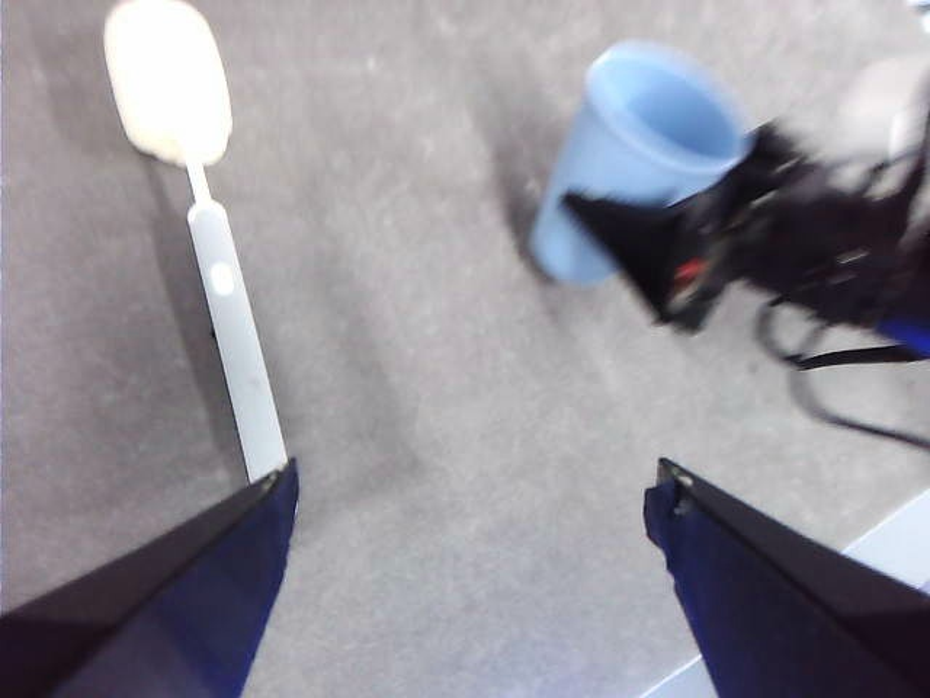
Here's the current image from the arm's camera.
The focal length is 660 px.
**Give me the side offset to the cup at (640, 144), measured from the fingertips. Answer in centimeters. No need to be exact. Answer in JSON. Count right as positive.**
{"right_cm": 8}

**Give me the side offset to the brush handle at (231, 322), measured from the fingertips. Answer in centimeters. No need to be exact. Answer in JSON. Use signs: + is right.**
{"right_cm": -12}

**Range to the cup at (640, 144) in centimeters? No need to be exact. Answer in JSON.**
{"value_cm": 31}

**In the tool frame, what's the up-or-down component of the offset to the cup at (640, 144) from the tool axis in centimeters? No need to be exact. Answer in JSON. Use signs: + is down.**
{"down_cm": -5}

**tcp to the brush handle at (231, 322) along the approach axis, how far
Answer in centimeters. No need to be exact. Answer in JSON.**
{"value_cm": 21}

